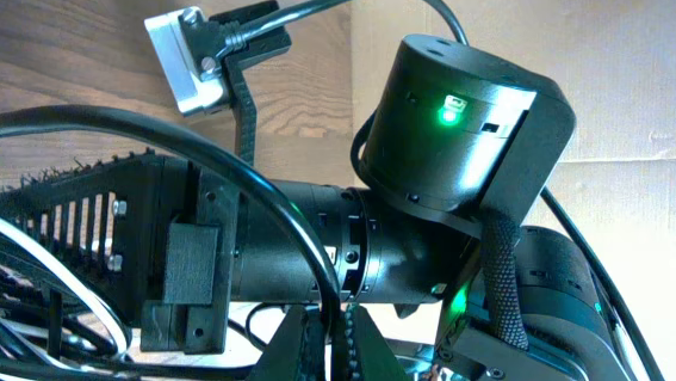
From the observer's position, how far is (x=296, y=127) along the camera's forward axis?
2.203 feet

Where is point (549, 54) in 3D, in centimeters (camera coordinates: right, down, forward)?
(41.3, -26.7, 76.4)

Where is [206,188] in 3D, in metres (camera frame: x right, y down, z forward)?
(-0.044, -0.001, 0.130)

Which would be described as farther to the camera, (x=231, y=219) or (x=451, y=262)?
(x=451, y=262)

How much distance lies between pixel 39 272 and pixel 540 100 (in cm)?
18.6

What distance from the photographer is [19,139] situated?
10.69 inches

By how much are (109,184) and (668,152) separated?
2.917ft

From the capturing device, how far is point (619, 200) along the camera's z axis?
2.442 ft

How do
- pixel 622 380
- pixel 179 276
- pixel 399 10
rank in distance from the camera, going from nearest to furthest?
pixel 179 276, pixel 622 380, pixel 399 10

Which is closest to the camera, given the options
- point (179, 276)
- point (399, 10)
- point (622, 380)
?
point (179, 276)

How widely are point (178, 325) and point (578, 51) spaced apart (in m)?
0.86

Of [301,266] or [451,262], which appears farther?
[451,262]

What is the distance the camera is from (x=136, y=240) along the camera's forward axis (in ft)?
0.45

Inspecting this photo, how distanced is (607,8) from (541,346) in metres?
0.81

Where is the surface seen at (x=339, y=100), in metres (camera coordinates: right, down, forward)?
(0.002, -0.198, 0.859)

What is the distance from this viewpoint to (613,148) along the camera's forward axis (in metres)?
0.74

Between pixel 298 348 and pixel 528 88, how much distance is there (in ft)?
0.36

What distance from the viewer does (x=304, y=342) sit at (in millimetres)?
77

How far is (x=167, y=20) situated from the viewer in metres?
0.16

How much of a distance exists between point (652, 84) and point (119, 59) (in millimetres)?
849

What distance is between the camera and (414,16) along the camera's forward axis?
0.86 meters

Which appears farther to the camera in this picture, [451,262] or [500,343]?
[451,262]

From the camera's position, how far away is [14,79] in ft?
0.88
